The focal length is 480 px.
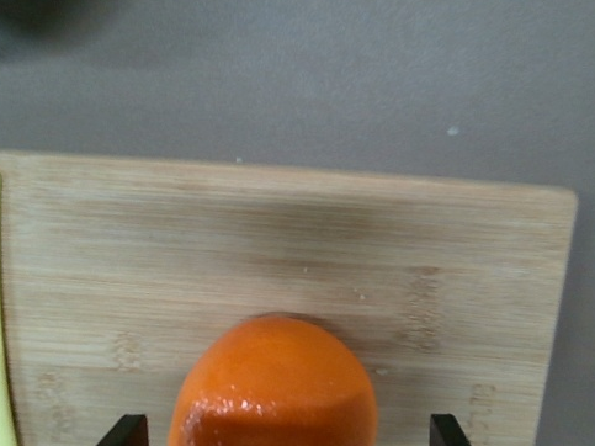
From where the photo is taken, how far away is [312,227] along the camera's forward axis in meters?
0.190

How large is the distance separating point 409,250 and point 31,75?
0.551 feet

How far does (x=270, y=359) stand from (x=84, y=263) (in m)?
0.092

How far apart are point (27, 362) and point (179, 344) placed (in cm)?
6.8

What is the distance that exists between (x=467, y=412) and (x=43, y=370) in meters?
0.184

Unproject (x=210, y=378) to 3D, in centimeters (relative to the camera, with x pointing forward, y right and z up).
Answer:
(16.0, -2.9, -5.3)

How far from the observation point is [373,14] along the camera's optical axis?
18.7cm

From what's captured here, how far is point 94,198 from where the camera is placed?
194 millimetres

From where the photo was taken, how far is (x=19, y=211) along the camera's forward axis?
0.197 metres

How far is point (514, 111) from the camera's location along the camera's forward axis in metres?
0.189

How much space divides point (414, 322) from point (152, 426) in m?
0.124

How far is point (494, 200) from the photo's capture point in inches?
7.19

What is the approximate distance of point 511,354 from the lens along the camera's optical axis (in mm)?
192

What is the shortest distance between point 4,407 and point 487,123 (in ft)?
0.783

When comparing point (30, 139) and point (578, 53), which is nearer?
point (578, 53)

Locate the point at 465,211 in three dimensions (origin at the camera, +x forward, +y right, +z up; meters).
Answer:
(0.184, 0.066, 0.004)

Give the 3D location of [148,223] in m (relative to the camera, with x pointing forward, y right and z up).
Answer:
(0.194, -0.059, 0.000)

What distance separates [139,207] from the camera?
19.3 cm

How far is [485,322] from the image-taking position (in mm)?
191
